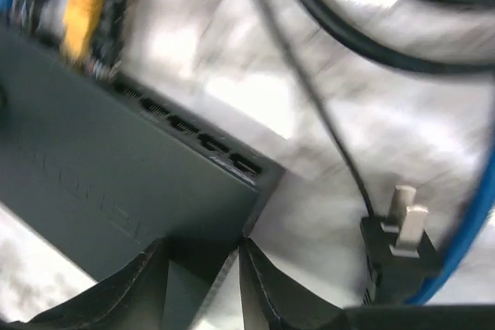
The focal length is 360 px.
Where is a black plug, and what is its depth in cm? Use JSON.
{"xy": [402, 255], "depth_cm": 11.6}
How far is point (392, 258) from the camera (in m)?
0.115
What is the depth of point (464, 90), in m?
0.104
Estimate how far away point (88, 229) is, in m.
0.171
